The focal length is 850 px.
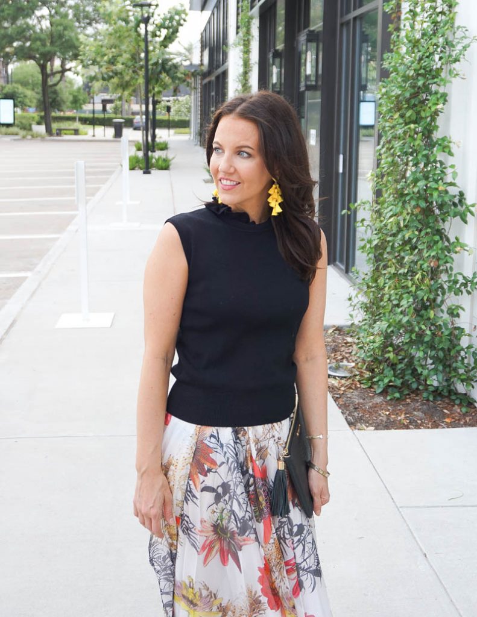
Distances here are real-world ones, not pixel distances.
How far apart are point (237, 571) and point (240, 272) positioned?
75 cm

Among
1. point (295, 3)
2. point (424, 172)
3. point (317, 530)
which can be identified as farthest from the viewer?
point (295, 3)

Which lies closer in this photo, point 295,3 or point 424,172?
point 424,172

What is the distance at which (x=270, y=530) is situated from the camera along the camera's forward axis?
219 cm

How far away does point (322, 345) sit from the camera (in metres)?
2.42

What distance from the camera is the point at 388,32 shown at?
7043mm

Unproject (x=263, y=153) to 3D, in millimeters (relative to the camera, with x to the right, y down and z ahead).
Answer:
(62, -386, 2129)

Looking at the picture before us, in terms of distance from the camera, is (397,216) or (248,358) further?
(397,216)

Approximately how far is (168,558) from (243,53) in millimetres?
16735

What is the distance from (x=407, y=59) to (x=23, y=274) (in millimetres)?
6106

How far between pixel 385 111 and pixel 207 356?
346 cm

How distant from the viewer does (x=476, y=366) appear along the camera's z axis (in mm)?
5047

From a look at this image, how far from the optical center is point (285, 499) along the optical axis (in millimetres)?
2186

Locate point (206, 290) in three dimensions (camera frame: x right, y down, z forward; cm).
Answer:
(-8, -5, 210)

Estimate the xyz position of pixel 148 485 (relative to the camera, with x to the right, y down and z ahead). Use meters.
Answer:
(-0.23, 0.45, 2.15)

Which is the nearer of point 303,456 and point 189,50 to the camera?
point 303,456

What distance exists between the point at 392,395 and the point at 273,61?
10.2m

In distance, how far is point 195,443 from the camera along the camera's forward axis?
2.16 m

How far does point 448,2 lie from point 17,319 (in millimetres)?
4575

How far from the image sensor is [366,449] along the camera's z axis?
468 centimetres

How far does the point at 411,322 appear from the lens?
17.1 feet

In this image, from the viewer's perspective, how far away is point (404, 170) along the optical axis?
5.15 m

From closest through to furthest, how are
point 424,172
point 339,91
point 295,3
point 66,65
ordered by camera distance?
point 424,172 → point 339,91 → point 295,3 → point 66,65
